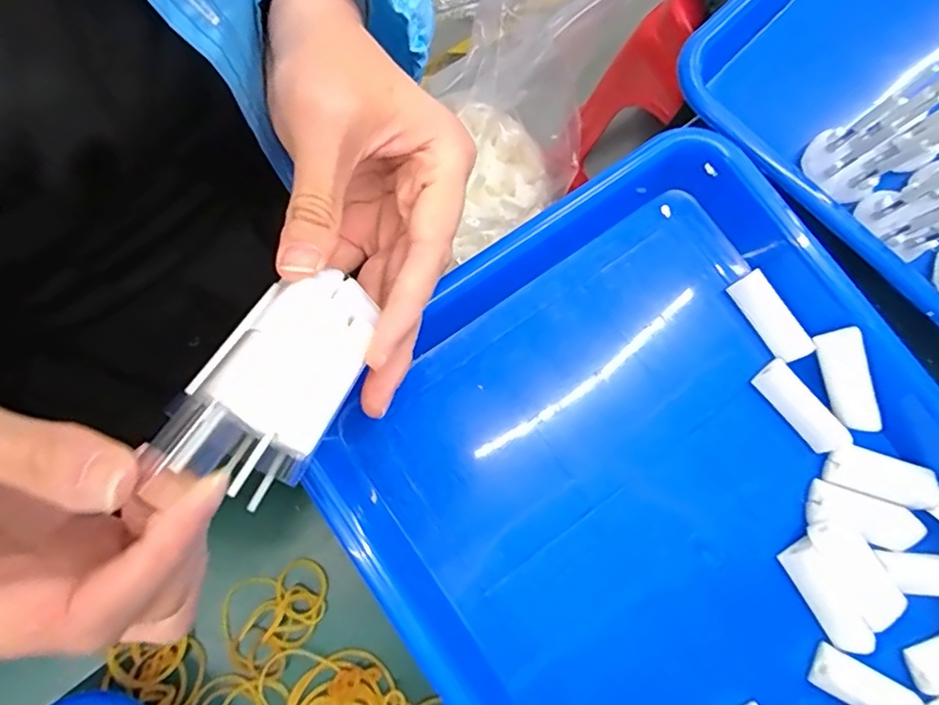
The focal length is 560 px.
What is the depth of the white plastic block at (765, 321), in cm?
26.7
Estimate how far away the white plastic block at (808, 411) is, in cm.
26.0
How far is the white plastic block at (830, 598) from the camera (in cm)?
24.5
